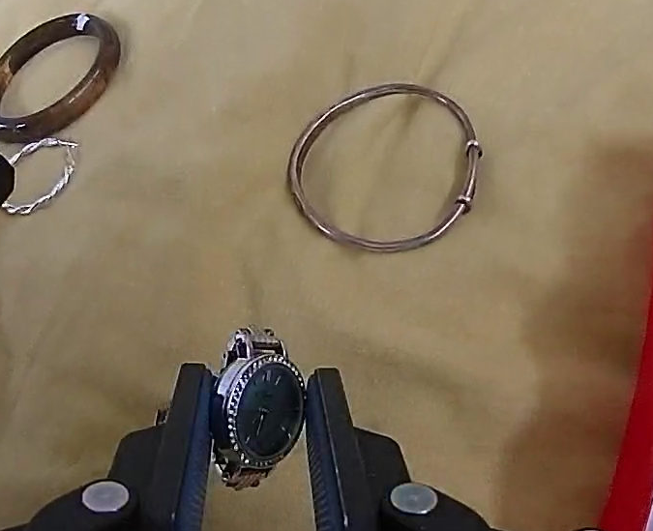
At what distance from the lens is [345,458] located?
9.2 cm

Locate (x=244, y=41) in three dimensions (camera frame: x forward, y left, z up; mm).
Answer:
(242, 34, 96)

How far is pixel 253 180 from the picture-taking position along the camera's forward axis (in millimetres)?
209

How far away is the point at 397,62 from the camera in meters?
0.229

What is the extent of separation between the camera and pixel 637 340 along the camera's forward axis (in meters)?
0.164

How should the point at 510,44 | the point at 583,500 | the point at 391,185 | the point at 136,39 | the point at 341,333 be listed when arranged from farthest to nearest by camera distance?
the point at 136,39 > the point at 510,44 > the point at 391,185 > the point at 341,333 > the point at 583,500

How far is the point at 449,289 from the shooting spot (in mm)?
182

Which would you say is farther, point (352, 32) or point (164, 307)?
point (352, 32)

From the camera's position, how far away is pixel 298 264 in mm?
194

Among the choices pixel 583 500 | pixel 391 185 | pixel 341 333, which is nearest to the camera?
pixel 583 500

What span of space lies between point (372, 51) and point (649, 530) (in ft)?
0.655

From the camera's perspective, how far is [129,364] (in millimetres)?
178

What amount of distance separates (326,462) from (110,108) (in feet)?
0.631

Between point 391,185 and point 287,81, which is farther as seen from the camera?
point 287,81

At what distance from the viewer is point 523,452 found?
0.505 feet

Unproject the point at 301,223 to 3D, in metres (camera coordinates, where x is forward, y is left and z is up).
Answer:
(0.201, 0.008, 0.014)

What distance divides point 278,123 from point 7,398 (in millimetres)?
139

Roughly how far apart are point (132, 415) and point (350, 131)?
4.93 inches

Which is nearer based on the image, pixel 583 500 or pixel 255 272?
pixel 583 500

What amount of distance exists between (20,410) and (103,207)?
8.1 centimetres

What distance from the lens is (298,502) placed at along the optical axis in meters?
0.155

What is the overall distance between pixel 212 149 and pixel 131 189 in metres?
0.034

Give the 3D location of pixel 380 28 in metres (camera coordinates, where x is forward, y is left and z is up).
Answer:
(0.239, -0.025, 0.100)
